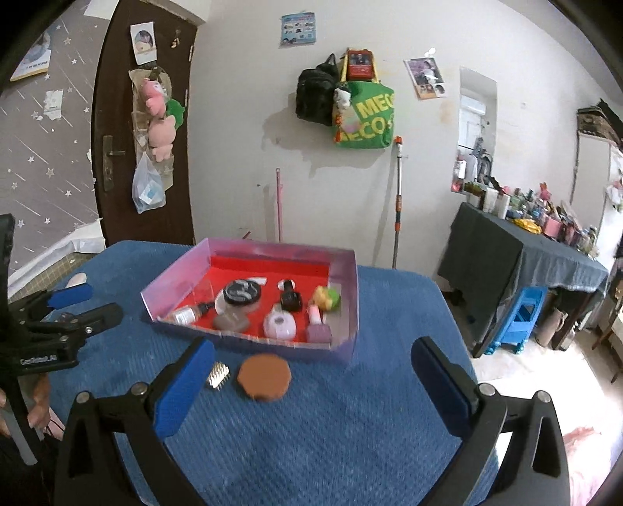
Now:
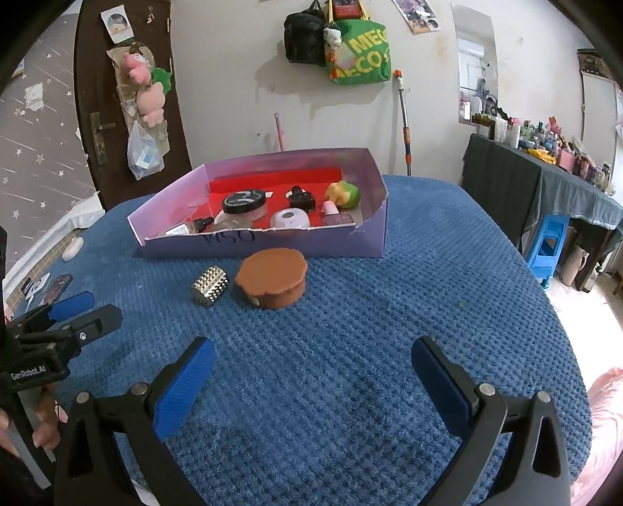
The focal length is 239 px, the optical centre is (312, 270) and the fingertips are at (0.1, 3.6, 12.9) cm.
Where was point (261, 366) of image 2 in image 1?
[254, 442]
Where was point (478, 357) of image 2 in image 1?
[404, 450]
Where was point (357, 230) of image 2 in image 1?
[332, 352]
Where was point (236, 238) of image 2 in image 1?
[237, 341]
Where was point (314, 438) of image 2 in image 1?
[288, 489]
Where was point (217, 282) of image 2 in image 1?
[223, 376]
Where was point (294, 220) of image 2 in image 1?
[283, 328]
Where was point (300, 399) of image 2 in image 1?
[280, 466]
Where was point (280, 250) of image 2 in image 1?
[272, 358]
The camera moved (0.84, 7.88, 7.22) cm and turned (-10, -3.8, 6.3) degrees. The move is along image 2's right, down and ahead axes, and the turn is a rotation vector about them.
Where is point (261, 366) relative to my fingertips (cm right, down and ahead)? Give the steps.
Same point in image 1: (254, 442)
Lens distortion: too large to triangulate
Depth ≈ 15.3 cm
Right of the camera ≈ -3.5 cm
Down from the camera ≈ 6.7 cm
Offset = (right, down, depth) − fingertips = (-3.5, 6.7, 15.3) − (0.1, 3.6, 12.9) = (-3.6, 3.1, 2.4) cm
Between the fingers? no
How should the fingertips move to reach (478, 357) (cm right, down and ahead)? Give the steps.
Same point in image 1: (404, 450)
Lens distortion: large, but it mostly cancels out here
With the camera's turn undone = (404, 450) rotated by (10, 3.8, -6.3) degrees = (428, 385)
Parallax in x = 428 − 478 = -50 px
Pixels from centre = 428 − 312 = 116 px
Depth = (focal length × move right − pixels from centre × move ahead) ÷ parallax = (239 × 0.84 − 116 × 7.22) ÷ (-50) = (200.76 − 837.52) ÷ (-50) = -636.76 ÷ (-50) = 12.7 cm
Right of the camera ≈ 11.4 cm
Down from the camera ≈ 6.0 cm
Offset = (right, down, depth) − fingertips = (11.4, 6.0, 12.7) − (0.1, 3.6, 12.9) = (11.3, 2.4, -0.2) cm
Between the fingers? no
